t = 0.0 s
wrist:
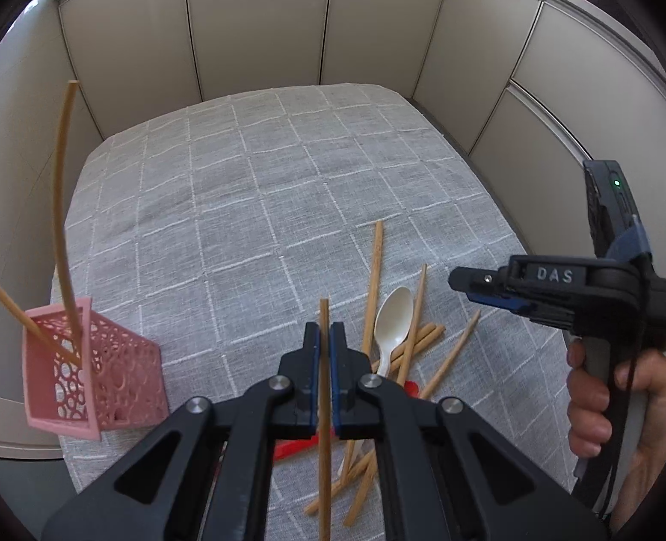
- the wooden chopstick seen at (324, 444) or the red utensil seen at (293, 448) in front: wooden chopstick
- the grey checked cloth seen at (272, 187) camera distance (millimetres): 269
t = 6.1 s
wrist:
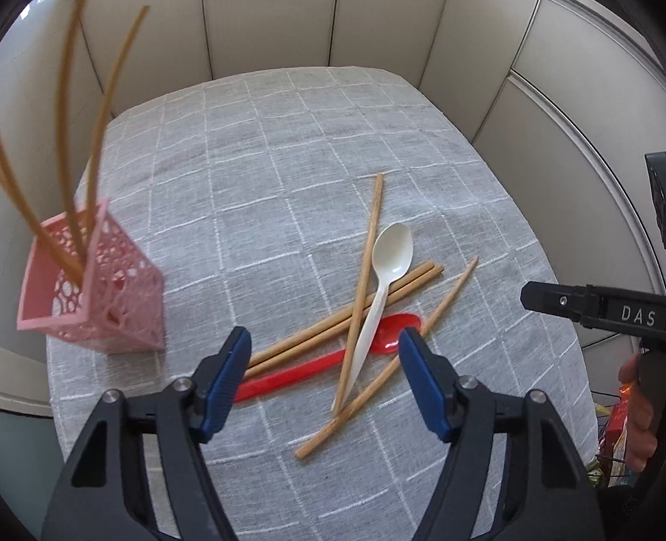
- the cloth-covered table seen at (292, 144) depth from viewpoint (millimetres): 281
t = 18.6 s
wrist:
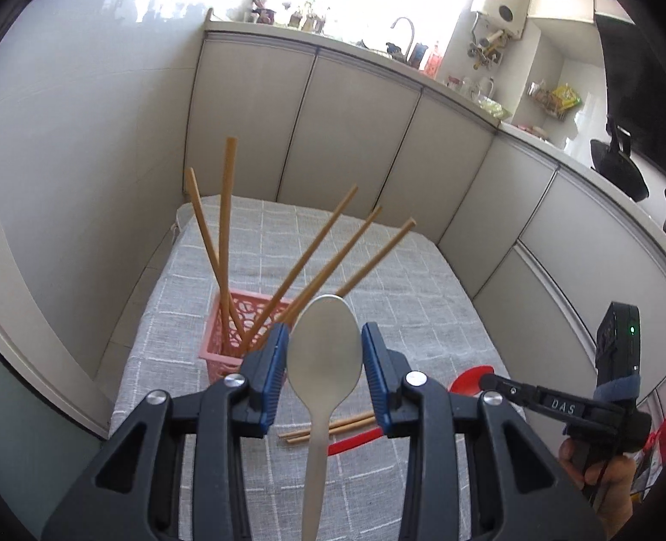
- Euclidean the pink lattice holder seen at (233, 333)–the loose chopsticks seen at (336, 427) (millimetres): 148
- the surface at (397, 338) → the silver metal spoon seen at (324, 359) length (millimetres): 312
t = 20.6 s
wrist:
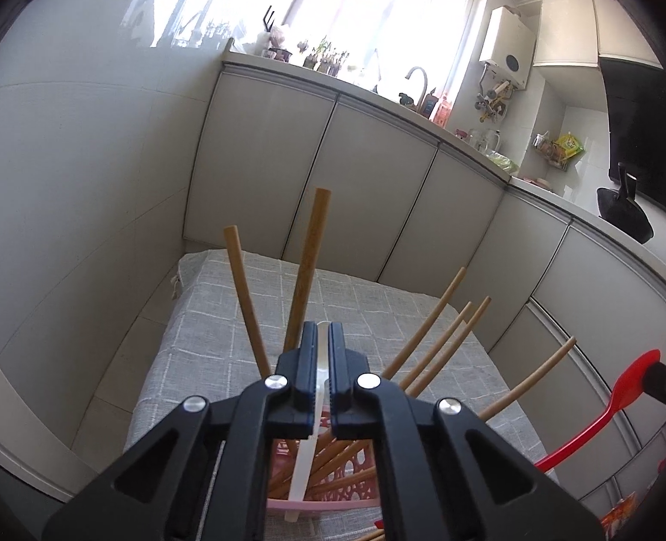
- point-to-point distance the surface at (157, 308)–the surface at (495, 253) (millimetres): 1225
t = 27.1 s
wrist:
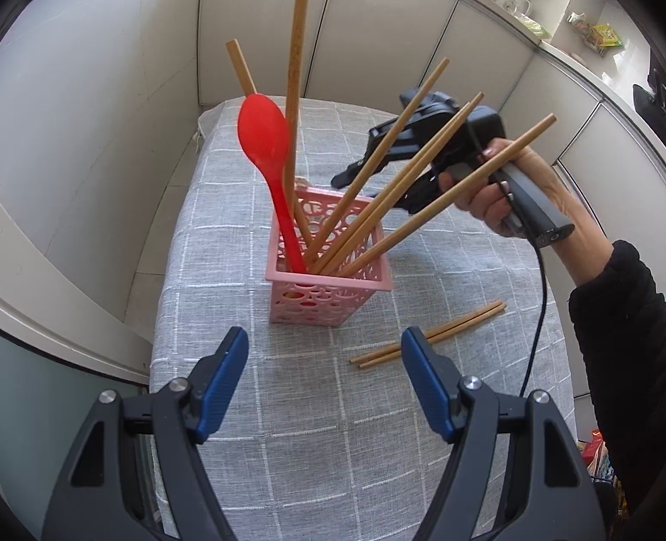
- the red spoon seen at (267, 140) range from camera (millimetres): 123
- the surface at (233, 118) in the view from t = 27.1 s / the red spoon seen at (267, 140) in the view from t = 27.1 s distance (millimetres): 337
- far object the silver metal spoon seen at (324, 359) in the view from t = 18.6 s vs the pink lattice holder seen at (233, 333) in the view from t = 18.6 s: pink lattice holder
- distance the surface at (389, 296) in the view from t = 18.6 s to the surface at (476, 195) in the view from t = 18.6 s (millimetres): 812
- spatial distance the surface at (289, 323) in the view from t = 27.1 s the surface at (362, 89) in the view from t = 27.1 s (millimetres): 865
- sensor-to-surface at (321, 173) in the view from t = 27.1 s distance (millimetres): 346
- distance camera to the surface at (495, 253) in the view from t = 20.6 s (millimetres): 930
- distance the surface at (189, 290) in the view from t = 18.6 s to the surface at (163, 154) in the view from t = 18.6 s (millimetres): 573
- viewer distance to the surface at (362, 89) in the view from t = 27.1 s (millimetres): 759
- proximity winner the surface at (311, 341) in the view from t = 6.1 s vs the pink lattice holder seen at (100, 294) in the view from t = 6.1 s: pink lattice holder seen at (100, 294) in the view from t = 6.1 s
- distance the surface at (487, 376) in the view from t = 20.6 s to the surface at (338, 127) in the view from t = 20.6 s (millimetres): 784
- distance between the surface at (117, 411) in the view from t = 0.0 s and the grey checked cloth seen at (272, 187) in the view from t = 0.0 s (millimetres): 248
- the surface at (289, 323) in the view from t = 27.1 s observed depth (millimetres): 234
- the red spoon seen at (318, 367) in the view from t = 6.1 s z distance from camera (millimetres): 175
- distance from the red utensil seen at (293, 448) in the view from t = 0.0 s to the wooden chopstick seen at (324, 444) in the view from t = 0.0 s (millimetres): 88
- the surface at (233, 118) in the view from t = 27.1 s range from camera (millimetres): 370
